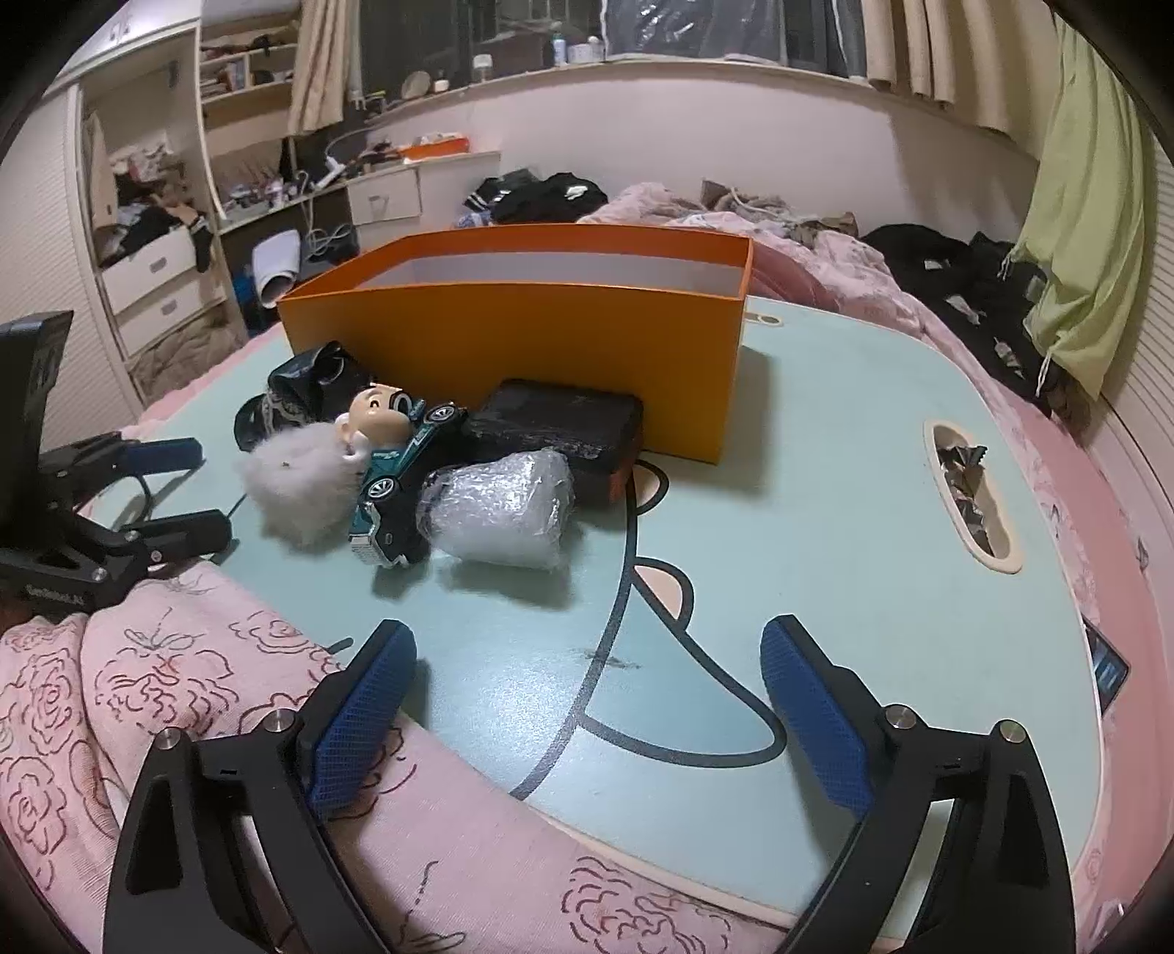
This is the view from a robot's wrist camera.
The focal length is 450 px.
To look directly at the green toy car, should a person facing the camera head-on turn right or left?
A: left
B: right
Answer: B
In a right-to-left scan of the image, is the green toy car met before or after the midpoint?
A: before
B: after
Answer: B
